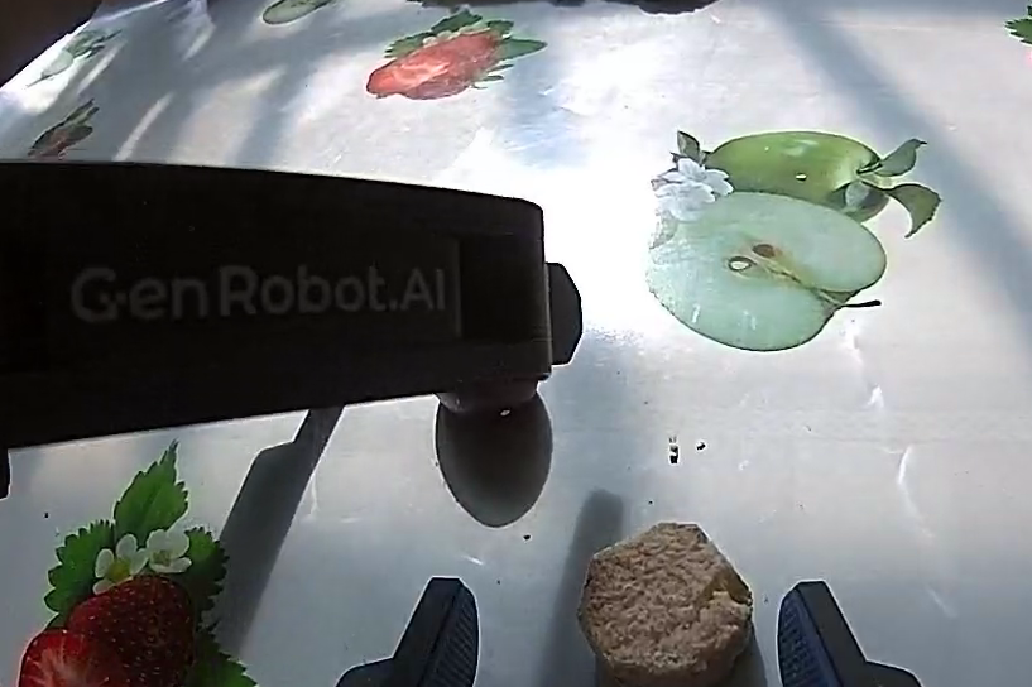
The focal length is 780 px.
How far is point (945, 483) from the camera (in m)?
0.14
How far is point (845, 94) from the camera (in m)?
0.23
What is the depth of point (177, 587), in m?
0.15
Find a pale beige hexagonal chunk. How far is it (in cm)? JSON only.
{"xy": [666, 609], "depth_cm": 11.5}
